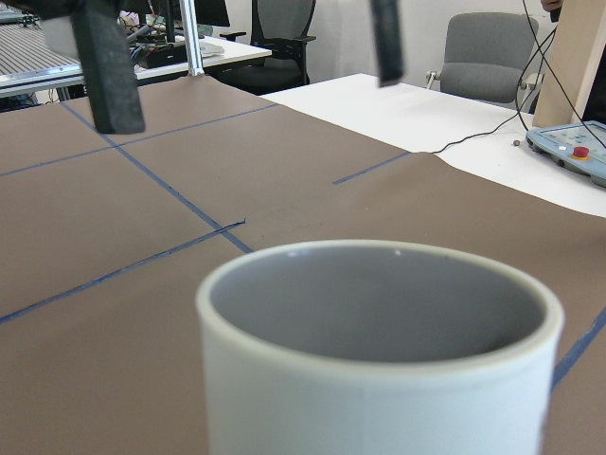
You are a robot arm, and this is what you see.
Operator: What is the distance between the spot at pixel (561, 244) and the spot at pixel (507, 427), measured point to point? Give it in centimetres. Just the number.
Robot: 53.4
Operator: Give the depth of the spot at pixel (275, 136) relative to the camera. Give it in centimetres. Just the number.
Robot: 88.8
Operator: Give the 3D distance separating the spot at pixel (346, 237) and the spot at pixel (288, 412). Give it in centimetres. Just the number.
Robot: 48.0
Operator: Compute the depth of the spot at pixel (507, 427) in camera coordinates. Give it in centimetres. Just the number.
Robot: 9.9
